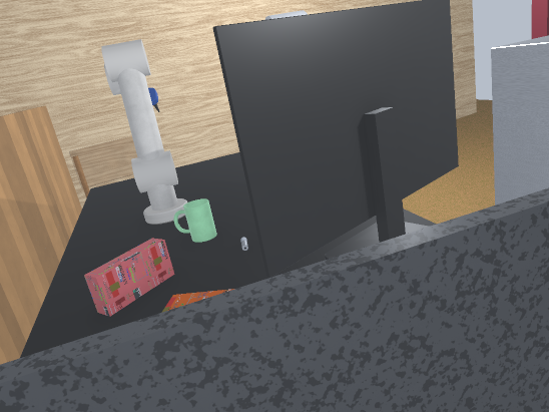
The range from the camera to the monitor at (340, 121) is seventy-five centimetres.
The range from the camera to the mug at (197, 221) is one hundred ten centimetres.
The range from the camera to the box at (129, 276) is eighty-seven centimetres.
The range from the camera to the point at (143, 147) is one hundred twenty-nine centimetres.
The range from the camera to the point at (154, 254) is ninety-two centimetres.
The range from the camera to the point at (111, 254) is one hundred sixteen centimetres.
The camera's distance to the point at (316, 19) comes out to sixty-nine centimetres.
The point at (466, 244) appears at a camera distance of thirty centimetres.
